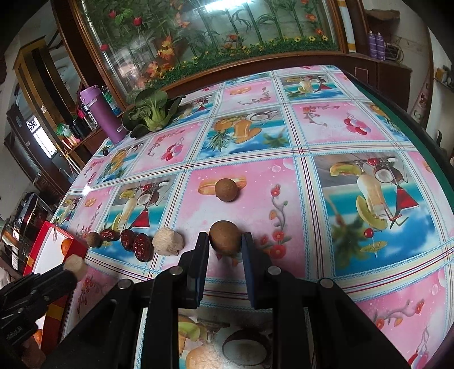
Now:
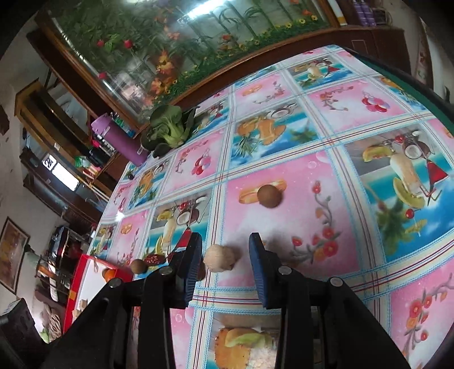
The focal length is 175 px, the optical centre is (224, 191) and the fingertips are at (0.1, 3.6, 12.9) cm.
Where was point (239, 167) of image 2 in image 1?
[206, 160]
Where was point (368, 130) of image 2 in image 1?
[342, 148]
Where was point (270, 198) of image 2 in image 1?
[227, 192]
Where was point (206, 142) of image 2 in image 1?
[183, 131]
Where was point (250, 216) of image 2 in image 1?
[205, 206]
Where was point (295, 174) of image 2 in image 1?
[258, 174]
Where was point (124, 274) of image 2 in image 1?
[79, 246]
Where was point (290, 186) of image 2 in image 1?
[249, 185]
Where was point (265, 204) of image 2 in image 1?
[221, 197]
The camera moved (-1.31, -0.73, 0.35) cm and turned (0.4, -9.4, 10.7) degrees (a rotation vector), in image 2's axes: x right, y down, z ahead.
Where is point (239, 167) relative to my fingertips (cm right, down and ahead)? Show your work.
Match in image 1: (206, 160)
Lens distortion: small
With the camera's turn undone = (206, 160) rotated by (-0.4, 9.4, -10.7) degrees = (229, 163)
Shift in x = 229 - 239 = -10 px
Pixels from centre = 229 - 224 = 5 px
Depth = (focal length · move right - pixels from centre · move ahead) / shift = (175 · (-1.31) - 5 · 0.35) / (-10) = (-229.25 - 1.75) / (-10) = -231 / (-10) = 23.1 cm
Right of the camera = (x - centre x) · depth / focal length = (239 - 224) · 23.1 / 175 = 2.0 cm
Down from the camera = (y - centre y) · depth / focal length = (167 - 191) · 23.1 / 175 = -3.2 cm
Offset = (right, down, depth) - fingertips = (2.0, -3.2, 23.1) - (0.1, 3.6, 12.9) = (1.9, -6.8, 10.2) cm
Between the fingers? no
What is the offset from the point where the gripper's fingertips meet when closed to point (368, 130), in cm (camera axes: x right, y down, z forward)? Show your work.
Match in image 1: (342, 148)
Lens distortion: too large to triangulate
Estimated depth ≈ 14.0 cm
Right of the camera ≈ 16.4 cm
Down from the camera ≈ -7.0 cm
Offset = (right, down, depth) - fingertips = (16.4, -7.0, 14.0) - (0.1, 3.6, 12.9) = (16.3, -10.6, 1.1) cm
Between the fingers? no
